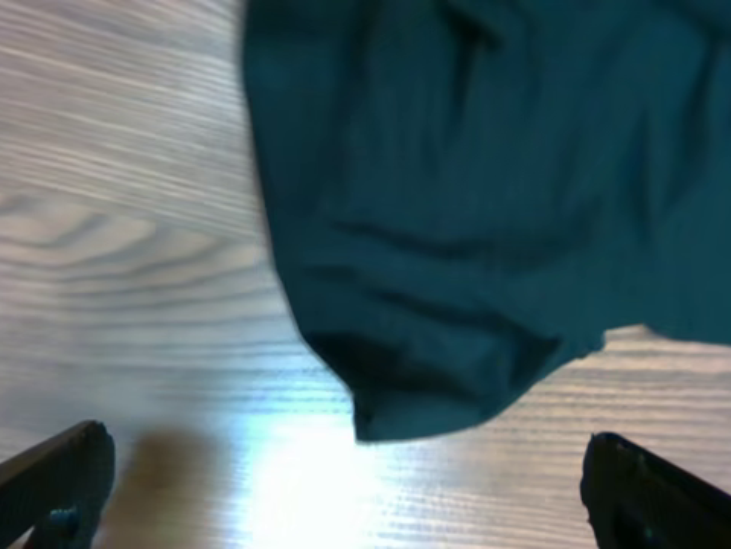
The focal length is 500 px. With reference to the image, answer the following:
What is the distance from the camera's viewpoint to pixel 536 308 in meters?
0.260

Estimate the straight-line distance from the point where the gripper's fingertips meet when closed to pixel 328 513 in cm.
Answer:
21.6

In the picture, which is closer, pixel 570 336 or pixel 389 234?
pixel 389 234

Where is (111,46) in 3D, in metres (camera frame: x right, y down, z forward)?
(-0.117, -0.105, 0.223)

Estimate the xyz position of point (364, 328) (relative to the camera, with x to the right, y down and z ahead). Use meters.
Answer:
(-0.001, 0.027, 0.250)

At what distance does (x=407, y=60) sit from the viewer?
23.4 centimetres

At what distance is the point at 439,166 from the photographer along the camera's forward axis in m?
0.248

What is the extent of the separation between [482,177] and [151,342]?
18.8 centimetres

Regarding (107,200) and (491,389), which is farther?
(491,389)

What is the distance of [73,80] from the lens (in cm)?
22.3

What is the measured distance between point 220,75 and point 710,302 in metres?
0.293

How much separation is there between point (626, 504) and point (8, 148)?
0.888 ft

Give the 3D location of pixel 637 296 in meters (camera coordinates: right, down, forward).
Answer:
(0.149, 0.012, 0.274)

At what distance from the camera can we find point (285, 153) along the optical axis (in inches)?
9.10

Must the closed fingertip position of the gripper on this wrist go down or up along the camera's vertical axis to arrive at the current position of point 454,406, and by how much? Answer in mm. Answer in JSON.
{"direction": "down", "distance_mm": 33}

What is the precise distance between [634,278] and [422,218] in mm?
124

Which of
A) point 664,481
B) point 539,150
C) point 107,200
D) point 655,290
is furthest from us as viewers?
point 655,290

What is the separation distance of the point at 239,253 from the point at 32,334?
0.111m

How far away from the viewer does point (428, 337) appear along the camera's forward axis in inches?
10.01

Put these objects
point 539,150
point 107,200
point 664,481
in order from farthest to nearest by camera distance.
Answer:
point 539,150, point 107,200, point 664,481

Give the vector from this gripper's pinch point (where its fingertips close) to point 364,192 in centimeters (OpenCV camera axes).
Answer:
(0.3, -7.3, 14.3)

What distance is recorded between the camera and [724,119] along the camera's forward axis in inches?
10.55

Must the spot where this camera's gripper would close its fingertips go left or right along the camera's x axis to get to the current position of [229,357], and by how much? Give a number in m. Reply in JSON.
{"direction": "left", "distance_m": 0.068}

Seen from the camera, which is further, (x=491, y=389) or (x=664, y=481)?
(x=491, y=389)

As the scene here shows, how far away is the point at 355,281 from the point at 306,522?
5.83 inches

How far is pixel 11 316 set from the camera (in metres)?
0.237

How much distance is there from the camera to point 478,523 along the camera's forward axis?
0.300 meters
